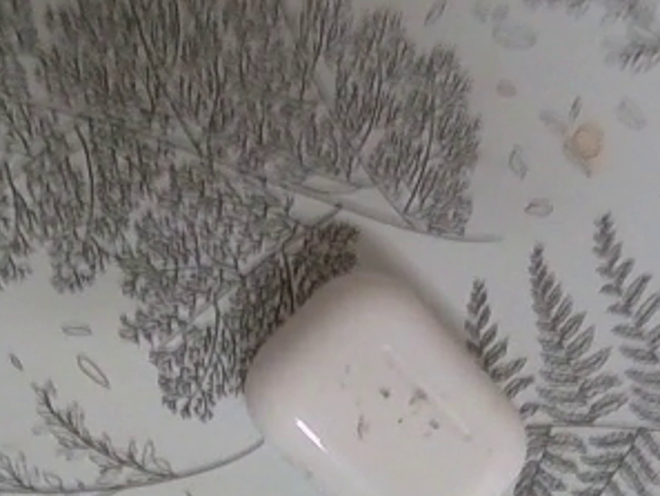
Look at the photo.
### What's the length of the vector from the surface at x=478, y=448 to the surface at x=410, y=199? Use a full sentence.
A straight line from the surface at x=478, y=448 to the surface at x=410, y=199 would be 6.1 cm long.

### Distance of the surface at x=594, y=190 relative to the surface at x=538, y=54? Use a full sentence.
The direct distance between the surface at x=538, y=54 and the surface at x=594, y=190 works out to 3.7 cm.

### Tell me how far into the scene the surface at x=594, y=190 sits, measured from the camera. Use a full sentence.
Looking through the camera, the surface at x=594, y=190 is about 21.9 cm away.

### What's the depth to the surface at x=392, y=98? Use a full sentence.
The camera is separated from the surface at x=392, y=98 by 21.0 cm.

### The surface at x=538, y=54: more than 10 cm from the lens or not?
yes

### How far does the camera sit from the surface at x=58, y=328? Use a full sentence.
The image puts the surface at x=58, y=328 at a depth of 18.7 cm.

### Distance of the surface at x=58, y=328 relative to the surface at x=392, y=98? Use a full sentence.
The straight-line distance between the surface at x=392, y=98 and the surface at x=58, y=328 is 9.4 cm.

